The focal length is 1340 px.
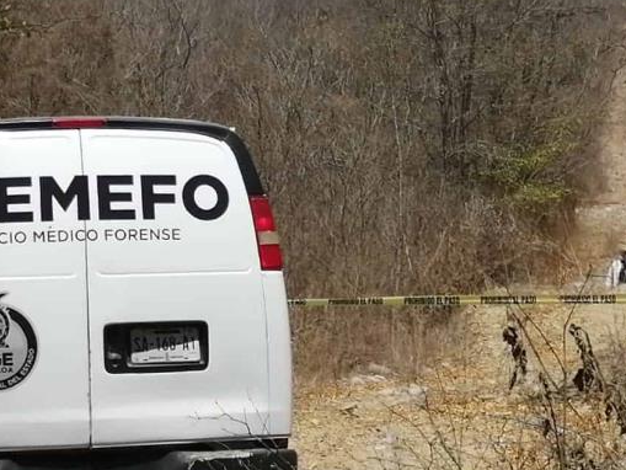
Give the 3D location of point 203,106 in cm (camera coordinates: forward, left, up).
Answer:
(1872, 153, 179)

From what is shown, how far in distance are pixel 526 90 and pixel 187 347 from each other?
59.3 feet

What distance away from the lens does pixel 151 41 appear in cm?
2263

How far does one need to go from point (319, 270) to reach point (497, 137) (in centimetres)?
898

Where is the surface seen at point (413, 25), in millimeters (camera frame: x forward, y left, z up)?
(22193, -1673, 3477)

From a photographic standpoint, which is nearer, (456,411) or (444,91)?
(456,411)

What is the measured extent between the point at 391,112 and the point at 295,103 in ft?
6.58

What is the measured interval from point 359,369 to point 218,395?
7111 mm

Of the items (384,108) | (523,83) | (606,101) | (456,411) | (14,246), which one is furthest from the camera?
(606,101)

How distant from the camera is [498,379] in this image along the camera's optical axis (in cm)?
1286

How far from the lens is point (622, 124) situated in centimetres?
4287

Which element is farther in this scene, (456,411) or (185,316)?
(456,411)

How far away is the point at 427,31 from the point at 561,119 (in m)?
3.23

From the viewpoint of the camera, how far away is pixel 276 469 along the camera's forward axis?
590 centimetres

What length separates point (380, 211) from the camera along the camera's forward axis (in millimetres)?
15775

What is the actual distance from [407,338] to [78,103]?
858 cm

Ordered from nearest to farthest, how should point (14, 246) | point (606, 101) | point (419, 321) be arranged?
point (14, 246)
point (419, 321)
point (606, 101)

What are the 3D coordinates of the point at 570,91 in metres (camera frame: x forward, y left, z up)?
(24.72, -4.76, 2.65)

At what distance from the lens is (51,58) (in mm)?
21831

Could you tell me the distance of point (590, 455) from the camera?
512 centimetres

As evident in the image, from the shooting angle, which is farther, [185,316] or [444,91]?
[444,91]

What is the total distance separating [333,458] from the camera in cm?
952

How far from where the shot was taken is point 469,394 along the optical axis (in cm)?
1204
